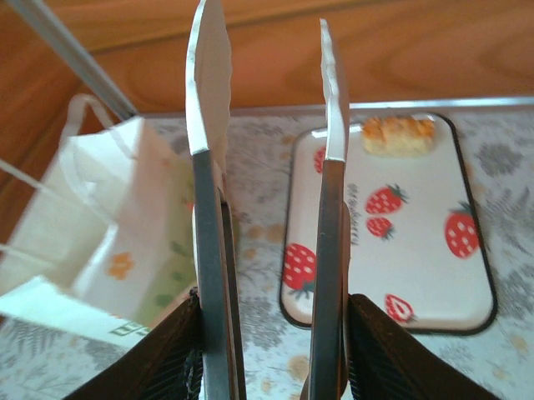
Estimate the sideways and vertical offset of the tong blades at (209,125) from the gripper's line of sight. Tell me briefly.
Roughly 2.2 cm left and 4.6 cm up.
